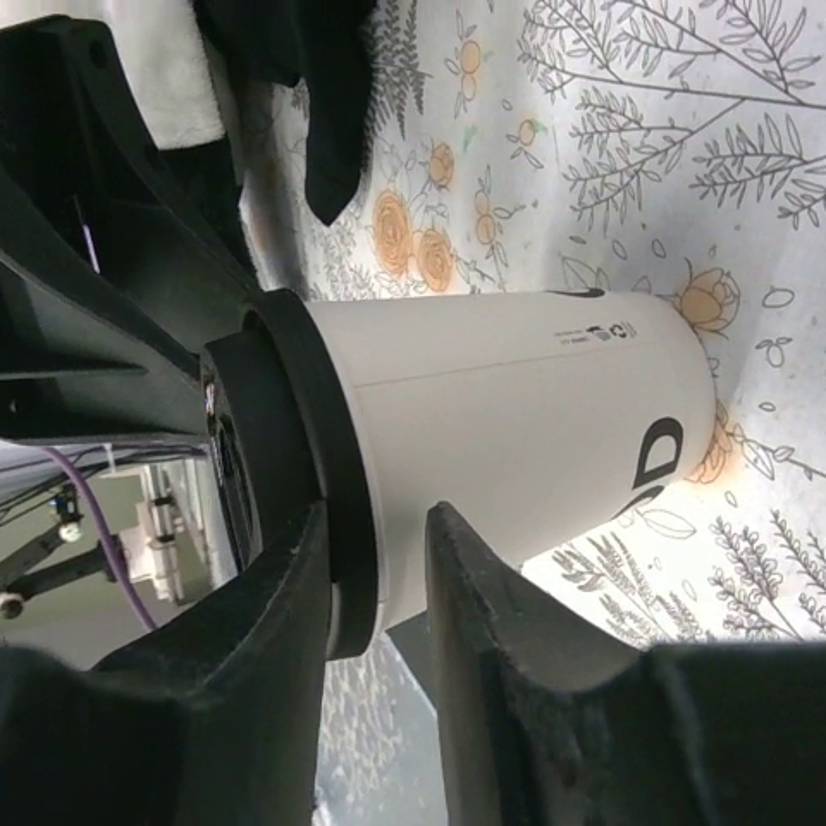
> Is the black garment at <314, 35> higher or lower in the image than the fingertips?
The black garment at <314, 35> is higher in the image.
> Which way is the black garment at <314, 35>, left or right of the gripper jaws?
left
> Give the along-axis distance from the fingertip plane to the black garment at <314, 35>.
0.251 m from the fingertips.
